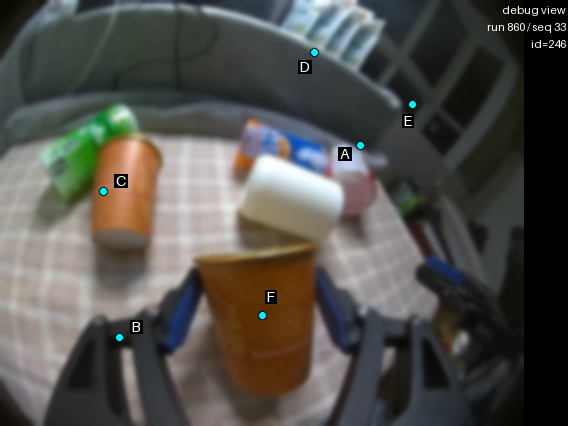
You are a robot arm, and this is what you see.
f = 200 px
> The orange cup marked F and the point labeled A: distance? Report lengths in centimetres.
51.0 centimetres
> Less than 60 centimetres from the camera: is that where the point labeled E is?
nope
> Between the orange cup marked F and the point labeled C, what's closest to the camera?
the orange cup marked F
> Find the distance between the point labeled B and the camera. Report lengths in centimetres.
5.8 centimetres
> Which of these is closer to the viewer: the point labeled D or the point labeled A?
the point labeled D
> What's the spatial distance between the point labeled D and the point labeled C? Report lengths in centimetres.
35.7 centimetres
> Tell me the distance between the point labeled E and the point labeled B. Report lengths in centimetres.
203.4 centimetres
